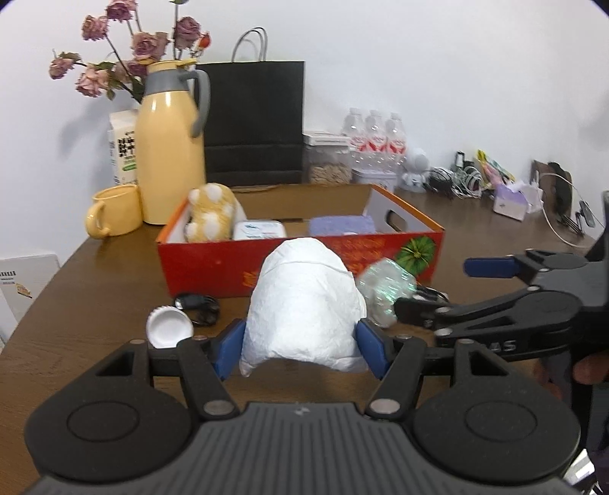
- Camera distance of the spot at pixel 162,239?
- 10.6 inches
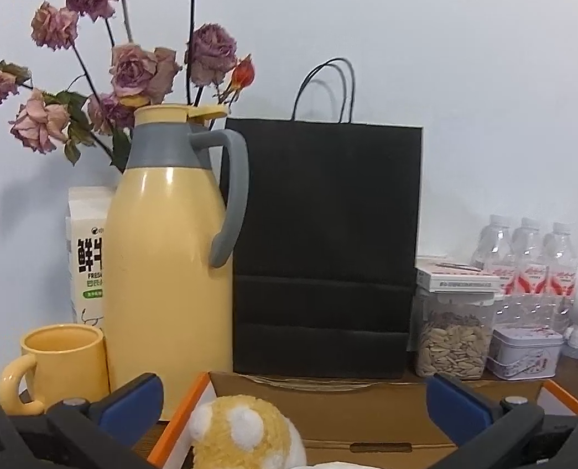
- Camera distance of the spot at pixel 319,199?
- 20.2 inches
